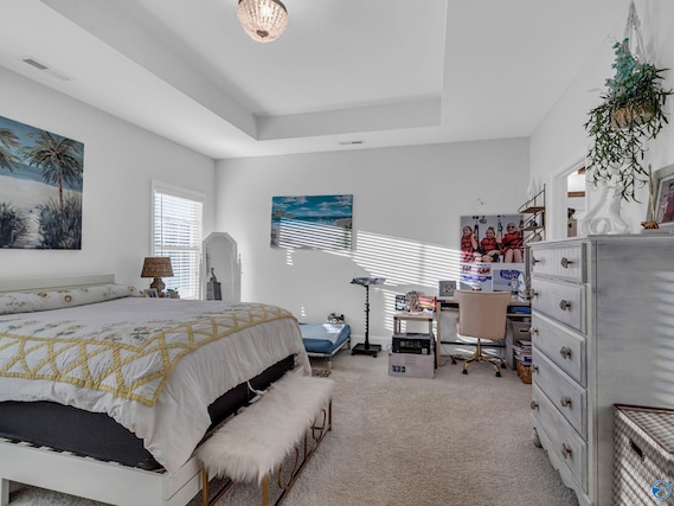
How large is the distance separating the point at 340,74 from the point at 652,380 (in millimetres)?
3292

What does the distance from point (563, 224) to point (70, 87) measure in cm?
465

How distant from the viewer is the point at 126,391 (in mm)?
1555

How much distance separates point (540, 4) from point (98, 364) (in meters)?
3.08

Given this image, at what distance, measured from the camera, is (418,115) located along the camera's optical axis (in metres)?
4.03

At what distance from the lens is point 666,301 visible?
55.6 inches

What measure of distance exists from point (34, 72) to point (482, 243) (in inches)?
187

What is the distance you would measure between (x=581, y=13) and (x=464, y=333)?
2848 mm

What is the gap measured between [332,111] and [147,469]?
390 centimetres

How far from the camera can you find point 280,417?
1.95m

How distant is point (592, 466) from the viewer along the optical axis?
147 cm

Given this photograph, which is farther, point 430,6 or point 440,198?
point 440,198

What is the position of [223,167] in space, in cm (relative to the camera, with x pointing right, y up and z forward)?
(-176, 132, 557)

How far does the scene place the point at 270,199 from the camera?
5317 mm

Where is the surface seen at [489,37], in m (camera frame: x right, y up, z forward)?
(1.05, 1.48, 2.42)

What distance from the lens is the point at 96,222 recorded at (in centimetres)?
368

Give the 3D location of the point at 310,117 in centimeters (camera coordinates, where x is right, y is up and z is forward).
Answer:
(-32, 167, 441)

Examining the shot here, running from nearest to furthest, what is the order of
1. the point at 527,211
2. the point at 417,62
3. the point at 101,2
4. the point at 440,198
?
1. the point at 101,2
2. the point at 417,62
3. the point at 527,211
4. the point at 440,198

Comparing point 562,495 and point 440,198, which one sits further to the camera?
point 440,198

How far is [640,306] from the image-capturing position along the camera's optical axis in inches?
56.3

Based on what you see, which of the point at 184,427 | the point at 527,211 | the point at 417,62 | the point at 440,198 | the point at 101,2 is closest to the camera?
the point at 184,427

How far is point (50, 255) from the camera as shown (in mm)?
3259

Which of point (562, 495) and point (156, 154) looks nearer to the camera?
point (562, 495)
